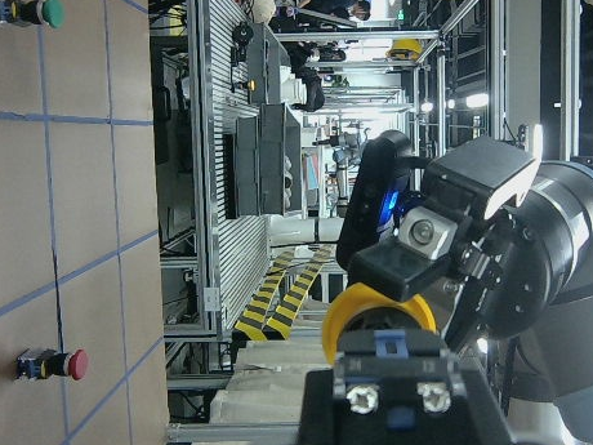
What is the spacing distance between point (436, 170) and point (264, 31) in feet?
7.790

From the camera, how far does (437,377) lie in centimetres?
13.1

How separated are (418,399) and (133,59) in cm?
118.5

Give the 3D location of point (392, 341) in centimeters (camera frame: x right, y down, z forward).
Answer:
(2.4, 3.0, 15.0)

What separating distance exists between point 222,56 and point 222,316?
0.874 m

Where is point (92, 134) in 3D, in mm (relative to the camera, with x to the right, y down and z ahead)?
(-339, -147, 1022)

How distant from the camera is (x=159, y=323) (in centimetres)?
136.9

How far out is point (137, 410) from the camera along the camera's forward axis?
1232 mm

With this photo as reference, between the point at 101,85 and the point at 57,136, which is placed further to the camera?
the point at 101,85

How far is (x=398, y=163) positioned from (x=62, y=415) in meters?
0.781

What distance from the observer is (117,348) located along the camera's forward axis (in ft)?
3.719

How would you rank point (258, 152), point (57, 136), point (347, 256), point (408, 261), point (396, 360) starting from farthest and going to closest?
point (258, 152), point (57, 136), point (347, 256), point (408, 261), point (396, 360)

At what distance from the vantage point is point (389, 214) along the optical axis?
0.342 metres

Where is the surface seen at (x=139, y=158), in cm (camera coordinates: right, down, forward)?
(-31.8, -13.2, 124.5)

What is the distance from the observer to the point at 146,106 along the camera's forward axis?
127.8 cm

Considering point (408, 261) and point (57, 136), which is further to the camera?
point (57, 136)

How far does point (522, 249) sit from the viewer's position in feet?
0.911

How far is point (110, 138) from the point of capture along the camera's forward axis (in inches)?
43.11

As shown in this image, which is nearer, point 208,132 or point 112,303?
point 112,303

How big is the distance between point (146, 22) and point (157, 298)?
59.6 centimetres

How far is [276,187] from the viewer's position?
2.165 meters

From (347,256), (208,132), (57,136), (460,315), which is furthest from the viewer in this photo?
(208,132)

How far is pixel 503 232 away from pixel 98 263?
895 millimetres
